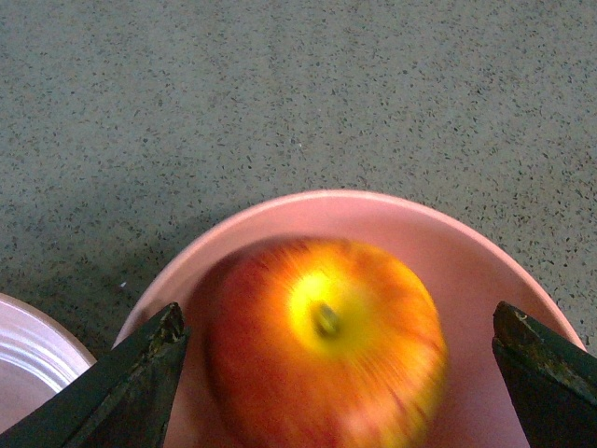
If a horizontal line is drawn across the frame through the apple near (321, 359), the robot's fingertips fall above it.
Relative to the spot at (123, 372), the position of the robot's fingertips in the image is higher.
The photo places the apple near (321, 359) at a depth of 0.09m.
